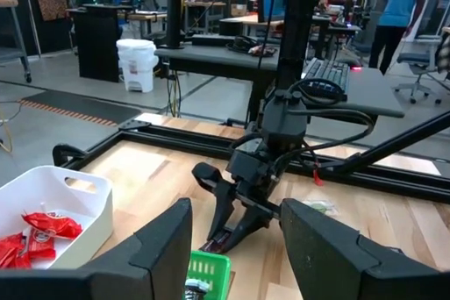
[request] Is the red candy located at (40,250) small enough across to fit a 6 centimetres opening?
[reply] yes
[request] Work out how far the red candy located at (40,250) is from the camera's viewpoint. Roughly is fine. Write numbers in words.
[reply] thirty-seven centimetres
